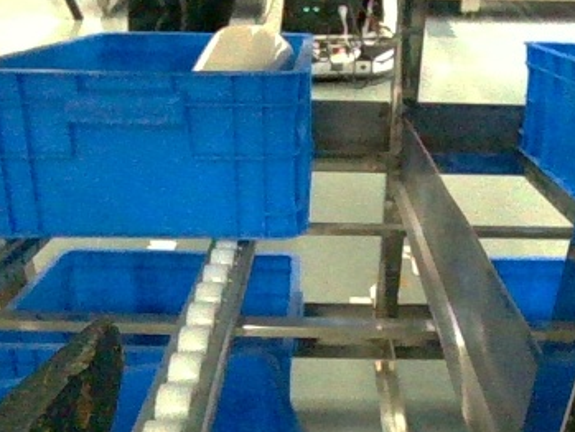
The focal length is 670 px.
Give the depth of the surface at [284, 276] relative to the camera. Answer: It's roughly 112.7cm from the lens.
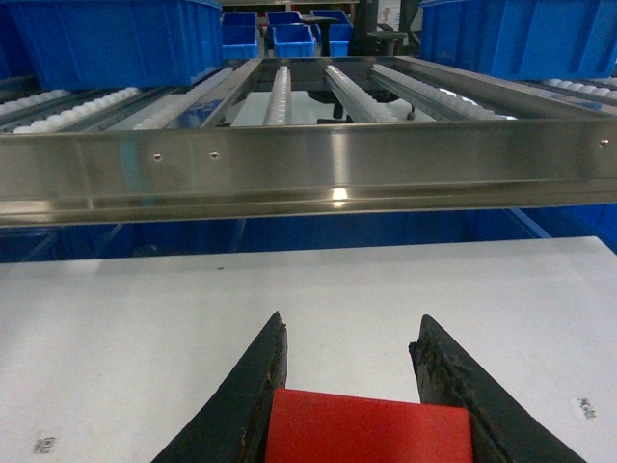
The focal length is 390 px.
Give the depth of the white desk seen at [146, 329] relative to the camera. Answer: It's roughly 41.3cm from the lens.
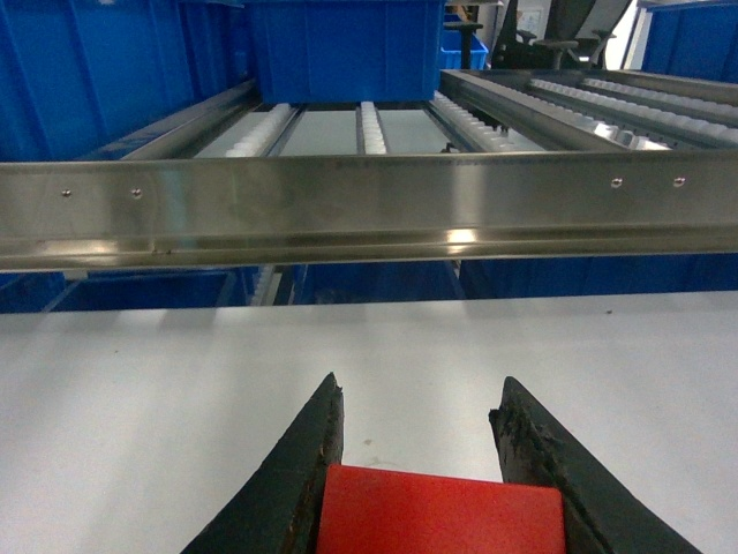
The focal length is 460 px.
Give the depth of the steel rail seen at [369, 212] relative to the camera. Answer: It's roughly 40.8cm from the lens.
